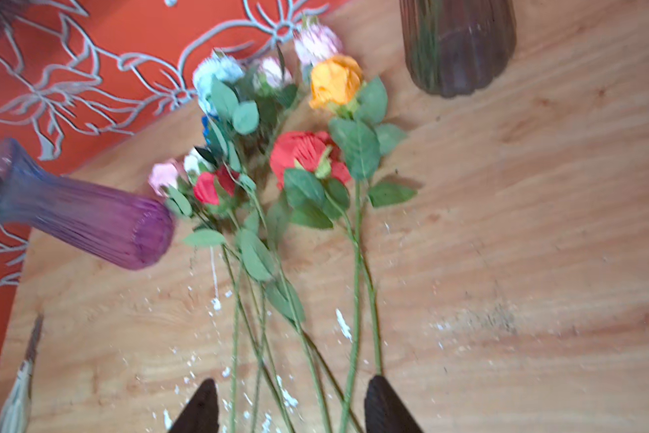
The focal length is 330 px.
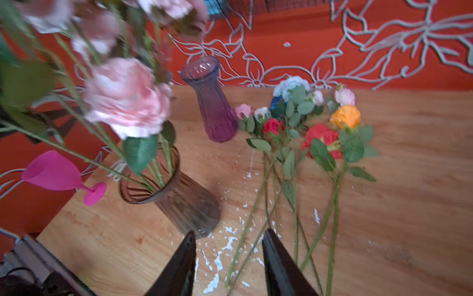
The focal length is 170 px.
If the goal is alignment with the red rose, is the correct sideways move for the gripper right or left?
right
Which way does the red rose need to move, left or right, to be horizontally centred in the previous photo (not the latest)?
right
